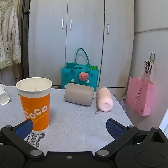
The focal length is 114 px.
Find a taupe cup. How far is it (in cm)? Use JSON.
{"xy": [79, 94], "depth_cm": 41.9}
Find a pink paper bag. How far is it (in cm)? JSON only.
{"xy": [140, 95], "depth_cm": 79.6}
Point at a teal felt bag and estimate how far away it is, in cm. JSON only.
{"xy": [80, 75], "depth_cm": 86.2}
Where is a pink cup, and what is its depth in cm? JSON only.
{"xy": [105, 99], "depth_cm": 39.3}
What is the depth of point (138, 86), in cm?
84.5
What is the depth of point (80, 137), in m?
0.288
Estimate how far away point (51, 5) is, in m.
0.788
